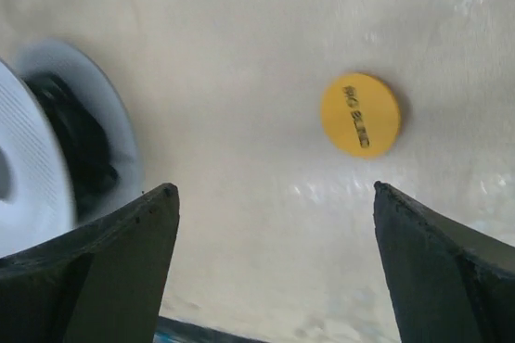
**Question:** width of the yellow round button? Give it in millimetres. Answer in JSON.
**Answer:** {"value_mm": 46}

